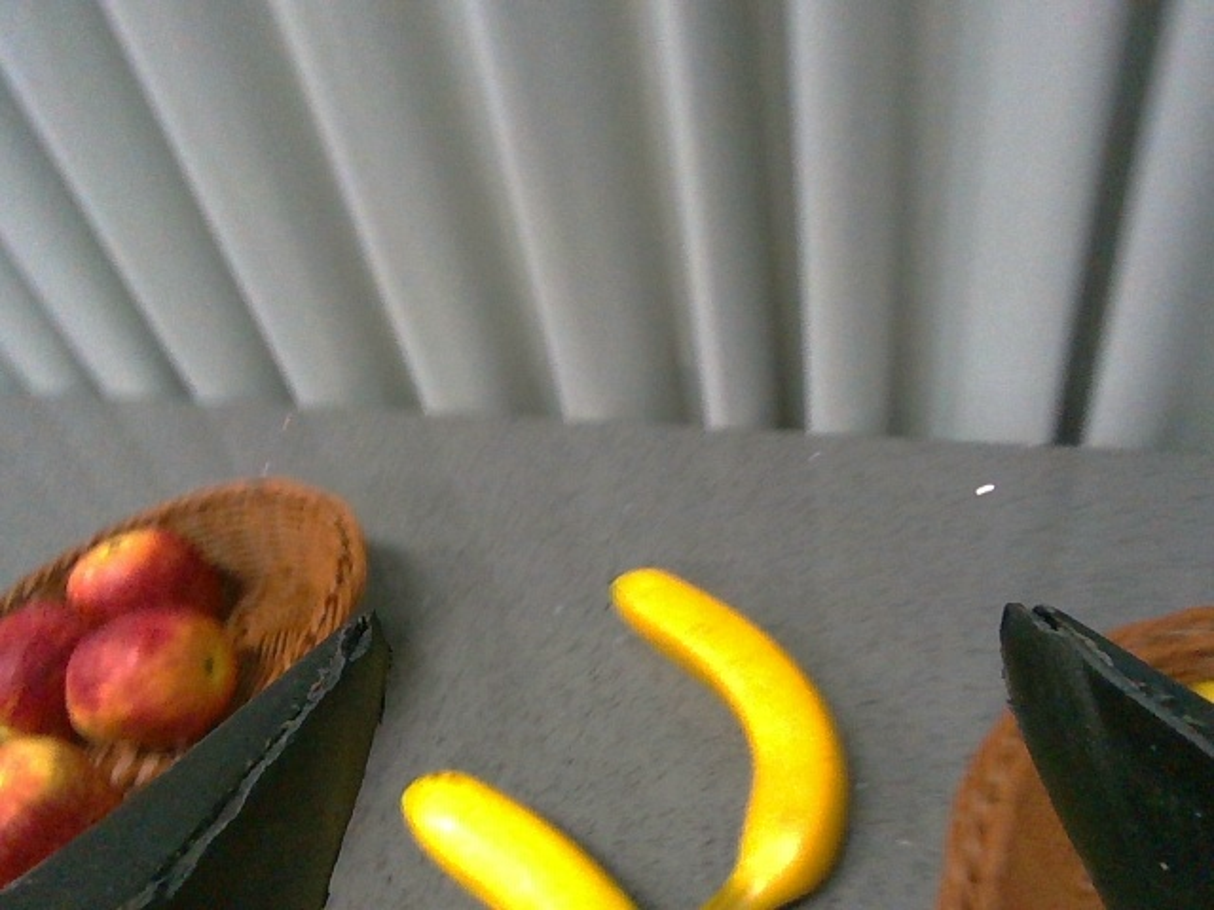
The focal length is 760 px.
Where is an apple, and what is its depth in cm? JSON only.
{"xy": [148, 673], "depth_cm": 36.5}
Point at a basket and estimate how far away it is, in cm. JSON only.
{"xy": [989, 863], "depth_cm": 21.5}
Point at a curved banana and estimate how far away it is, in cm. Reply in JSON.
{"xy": [793, 825], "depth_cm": 28.1}
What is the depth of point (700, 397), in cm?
58.6
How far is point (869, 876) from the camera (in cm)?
28.5
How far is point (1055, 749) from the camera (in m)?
0.088
